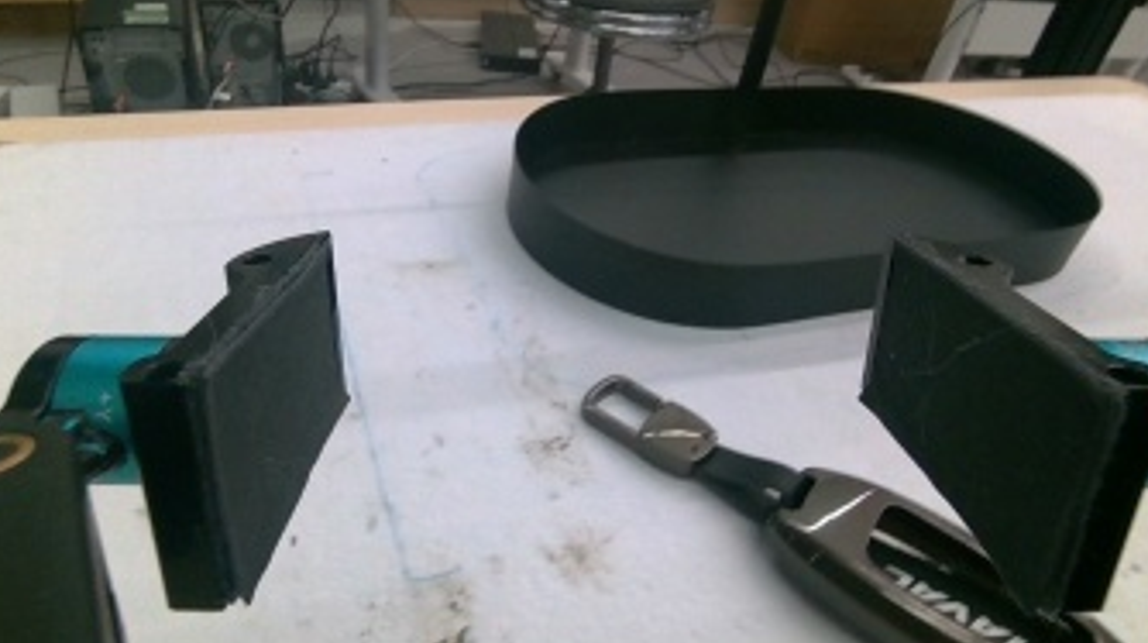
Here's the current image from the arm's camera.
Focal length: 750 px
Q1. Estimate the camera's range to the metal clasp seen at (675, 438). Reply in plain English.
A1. The metal clasp seen at (675, 438) has a depth from the camera of 22.5 cm.

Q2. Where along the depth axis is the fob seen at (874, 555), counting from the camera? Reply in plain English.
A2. Relative to the camera, the fob seen at (874, 555) sits at a depth of 19.3 cm.

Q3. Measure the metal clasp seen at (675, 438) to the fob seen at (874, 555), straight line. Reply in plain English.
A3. Straight-line distance, the metal clasp seen at (675, 438) to the fob seen at (874, 555): 6.1 cm.

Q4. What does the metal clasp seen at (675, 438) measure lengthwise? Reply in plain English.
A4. The estimated length of the metal clasp seen at (675, 438) is 4.3 cm.

